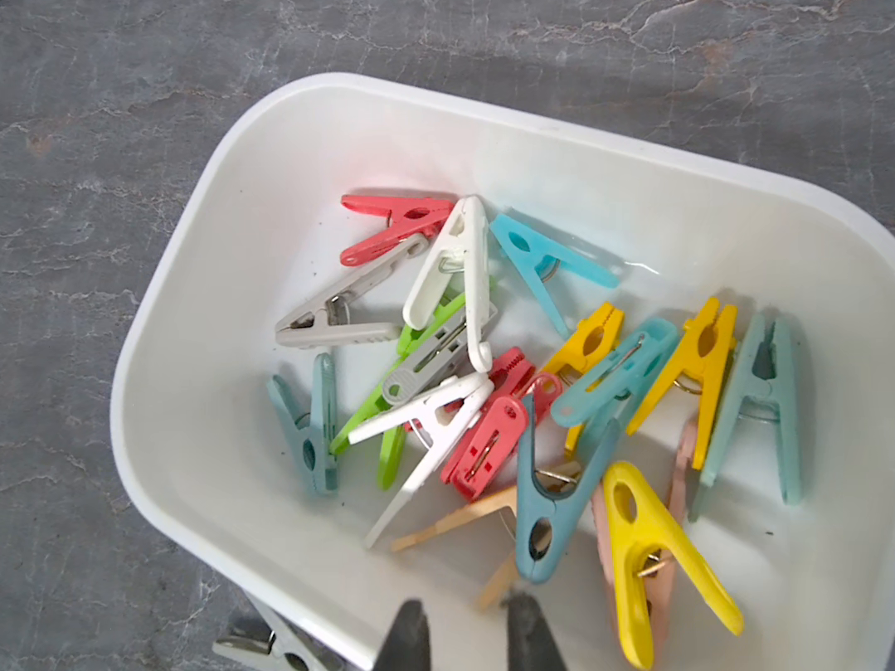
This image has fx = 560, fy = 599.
In the end effector's frame, what is the left/right and up/down move toward the grey clothespin at (287,655)?
(A) left 68 mm; up 124 mm
(B) left 68 mm; down 124 mm
(C) right 68 mm; down 124 mm
(D) right 68 mm; up 124 mm
(B) left 68 mm; down 124 mm
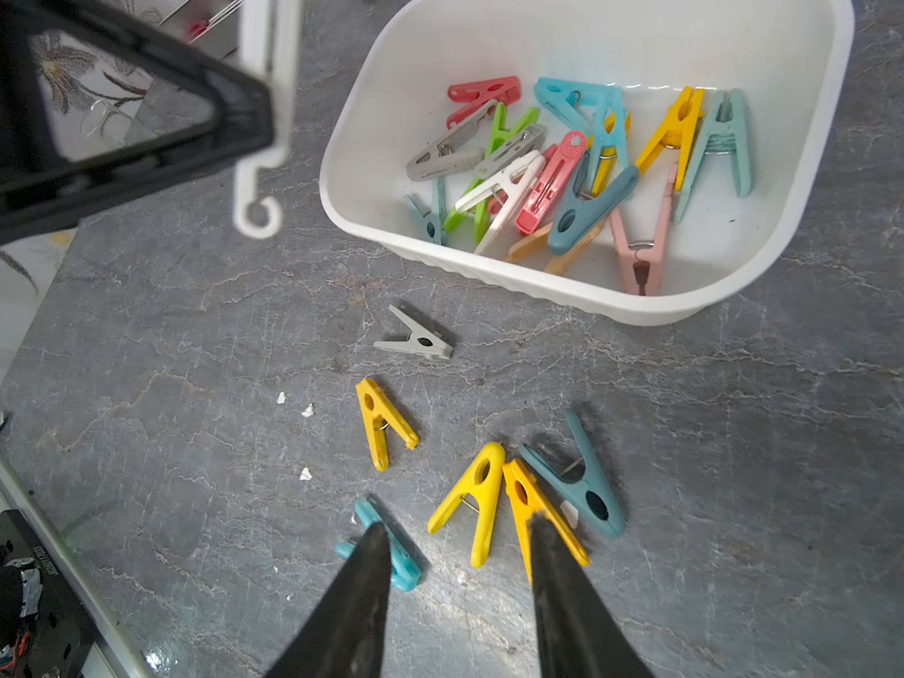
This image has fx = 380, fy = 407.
In the end effector's frame, what is the left/right and up/down move toward the white plastic storage box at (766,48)?
(A) right 151 mm; up 119 mm
(B) left 151 mm; down 119 mm
(C) left 151 mm; up 119 mm
(D) right 151 mm; down 119 mm
(A) right 151 mm; up 119 mm
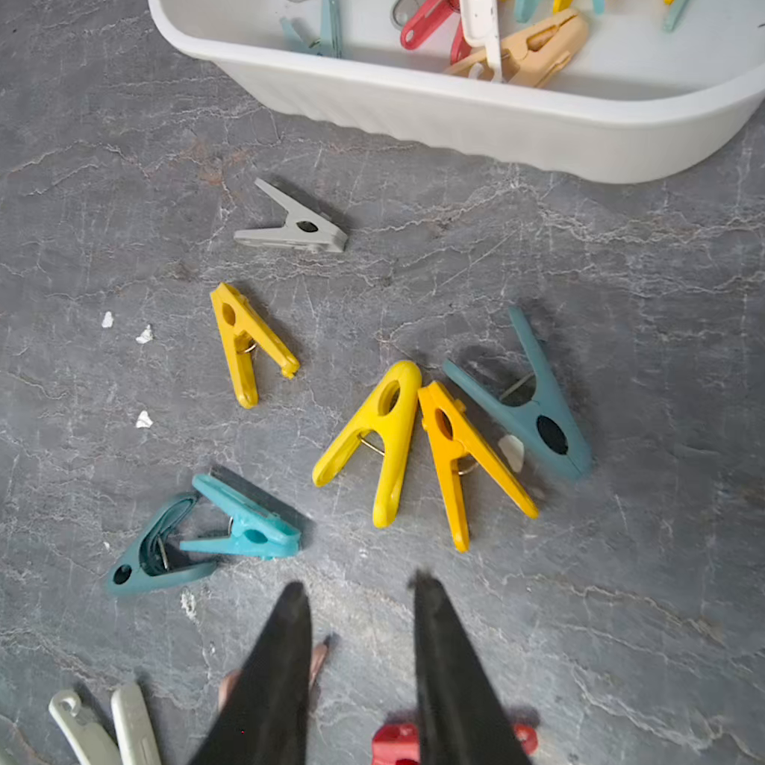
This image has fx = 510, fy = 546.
In the end effector's frame, what is the left/right and up/down move toward the white clothespin at (84,730)?
(A) right 122 mm; up 167 mm
(B) left 122 mm; up 167 mm
(C) left 122 mm; down 167 mm
(D) right 122 mm; down 167 mm
(C) left 122 mm; down 167 mm
